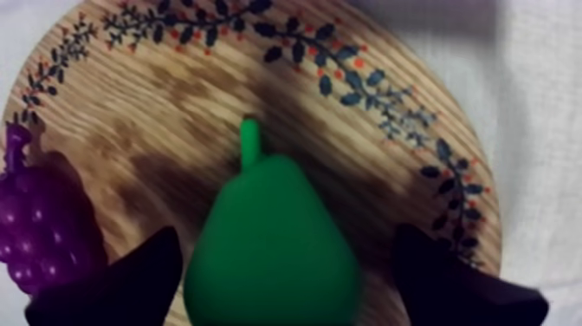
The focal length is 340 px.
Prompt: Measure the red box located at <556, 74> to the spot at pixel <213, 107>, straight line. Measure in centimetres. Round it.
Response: Not in this picture.

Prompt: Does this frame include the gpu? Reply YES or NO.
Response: NO.

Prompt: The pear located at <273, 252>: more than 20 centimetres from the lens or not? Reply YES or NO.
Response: NO.

